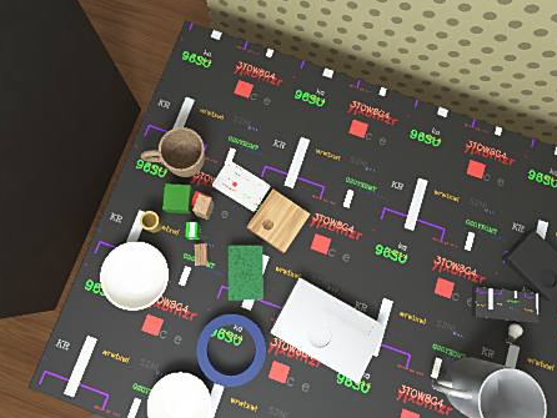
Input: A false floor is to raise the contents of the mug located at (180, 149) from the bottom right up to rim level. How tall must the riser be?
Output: 6 cm
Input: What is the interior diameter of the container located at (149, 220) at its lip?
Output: 2 cm
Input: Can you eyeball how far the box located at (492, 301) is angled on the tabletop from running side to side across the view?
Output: 5 degrees
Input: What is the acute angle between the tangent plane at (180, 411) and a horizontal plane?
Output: 0 degrees
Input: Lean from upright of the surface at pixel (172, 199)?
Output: 90 degrees
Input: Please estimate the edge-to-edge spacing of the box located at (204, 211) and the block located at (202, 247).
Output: 4 cm
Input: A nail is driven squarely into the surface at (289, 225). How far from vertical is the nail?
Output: 0 degrees
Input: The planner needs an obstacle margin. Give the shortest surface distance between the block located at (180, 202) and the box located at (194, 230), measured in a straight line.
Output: 2 cm
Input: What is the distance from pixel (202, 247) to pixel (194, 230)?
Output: 5 cm
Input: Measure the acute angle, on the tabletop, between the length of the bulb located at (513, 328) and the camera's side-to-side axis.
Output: 57 degrees
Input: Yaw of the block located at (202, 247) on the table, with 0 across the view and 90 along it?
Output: 86 degrees
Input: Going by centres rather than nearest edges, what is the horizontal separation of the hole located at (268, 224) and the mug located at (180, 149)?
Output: 18 cm
